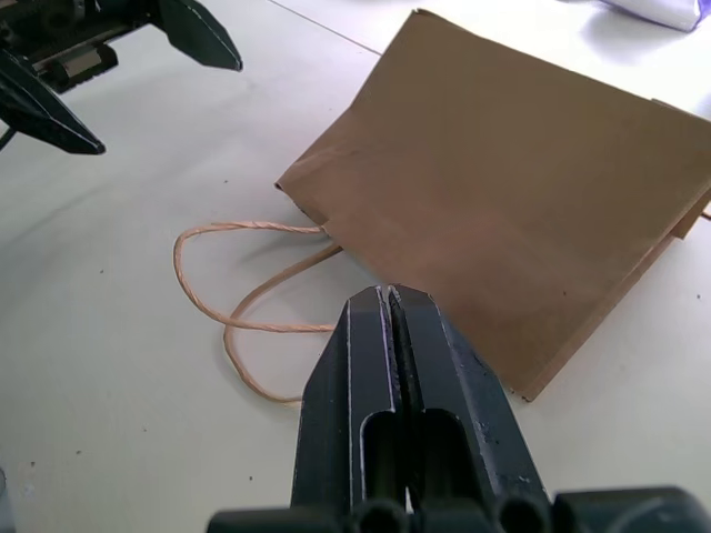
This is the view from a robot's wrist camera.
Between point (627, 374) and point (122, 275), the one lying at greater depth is point (122, 275).
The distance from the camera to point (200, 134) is 34.4 centimetres.
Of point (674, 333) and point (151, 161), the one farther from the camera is point (151, 161).
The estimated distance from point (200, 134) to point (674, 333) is 33.5 centimetres.
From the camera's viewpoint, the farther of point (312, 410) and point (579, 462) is point (579, 462).
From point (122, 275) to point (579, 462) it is 26.1 centimetres.
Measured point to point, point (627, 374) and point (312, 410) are 18.7 centimetres apart.
